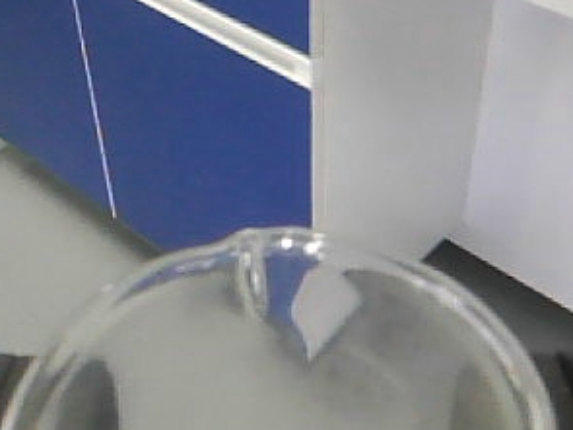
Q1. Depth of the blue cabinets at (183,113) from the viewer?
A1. About 45.9 inches.

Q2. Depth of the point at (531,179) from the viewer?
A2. About 51.7 inches.

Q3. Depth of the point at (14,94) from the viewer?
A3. About 58.2 inches.

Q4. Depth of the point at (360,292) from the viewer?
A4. About 4.9 inches.

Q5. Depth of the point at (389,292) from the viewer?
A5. About 4.8 inches.

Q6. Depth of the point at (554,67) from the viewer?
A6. About 46.7 inches.

